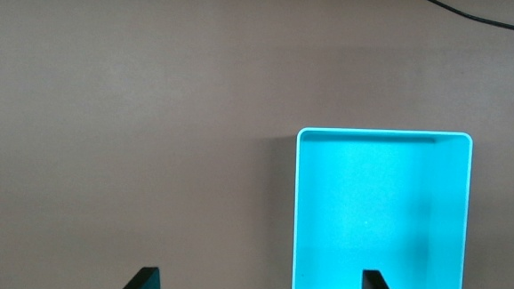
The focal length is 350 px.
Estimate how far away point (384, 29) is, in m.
0.562
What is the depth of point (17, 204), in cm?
59.5
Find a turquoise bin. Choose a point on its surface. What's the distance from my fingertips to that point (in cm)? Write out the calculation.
Where the fingertips would meet: at (264, 275), depth ≈ 16.4 cm
Turquoise bin: at (382, 197), depth ≈ 57.8 cm
Forward = object depth − fingertip depth = 57.8 − 16.4 = 41.4 cm
Right of the fingertips ≈ 17.2 cm
Down from the fingertips ≈ 2.0 cm
Straight-line distance = √(forward² + right² + down²) = √(41.4² + 17.2² + 2.0²) = 44.9 cm
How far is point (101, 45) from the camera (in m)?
0.575
